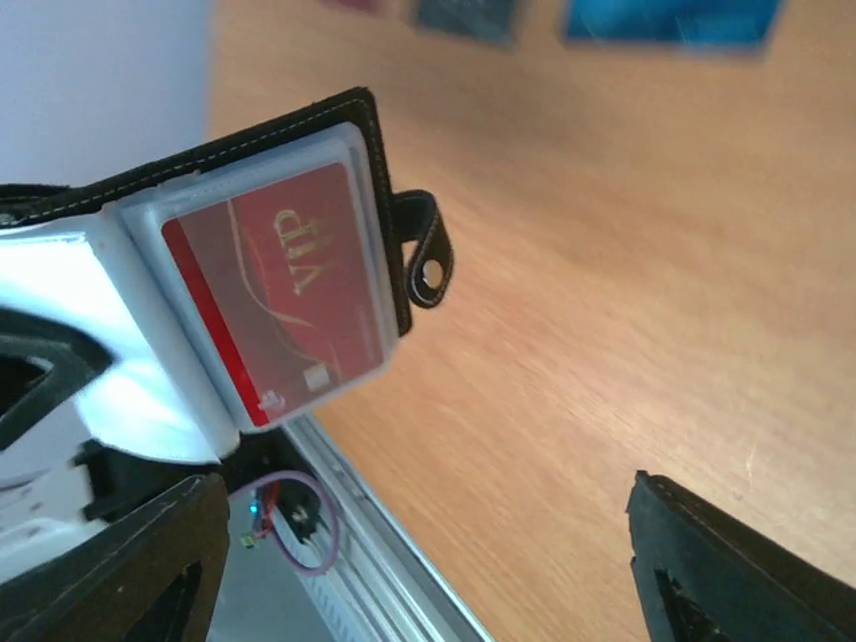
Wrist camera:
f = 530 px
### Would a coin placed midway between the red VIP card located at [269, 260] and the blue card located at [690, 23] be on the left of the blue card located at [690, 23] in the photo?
yes

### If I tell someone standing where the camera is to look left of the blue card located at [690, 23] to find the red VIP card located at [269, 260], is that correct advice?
yes

